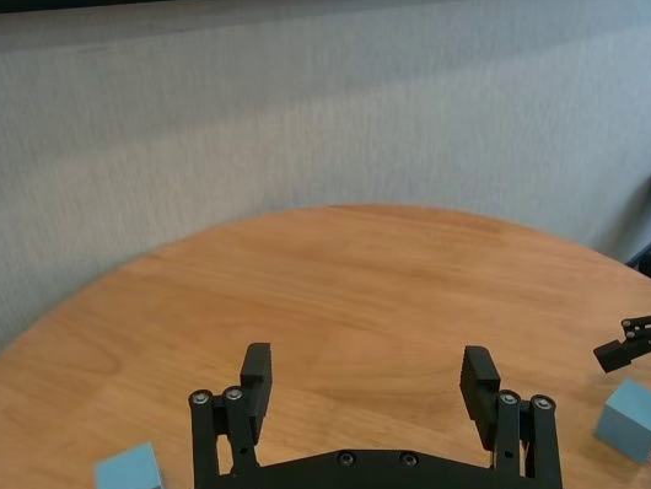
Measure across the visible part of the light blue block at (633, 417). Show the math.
Real span ≈ 4.1 cm
Opposite edges: (616, 447), (650, 390)
Apparent span = √((650 − 616)² + (447 − 390)²) = 66 px
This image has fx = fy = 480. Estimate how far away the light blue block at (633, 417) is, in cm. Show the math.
Distance = focal length × real span / apparent span = 480 × 4.1 / 66 = 29.8 cm
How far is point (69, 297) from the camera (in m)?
0.446
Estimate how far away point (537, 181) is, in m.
1.029
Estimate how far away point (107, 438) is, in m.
0.312
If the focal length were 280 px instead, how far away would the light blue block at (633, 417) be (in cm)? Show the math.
Distance = focal length × real span / apparent span = 280 × 4.1 / 66 = 17.4 cm
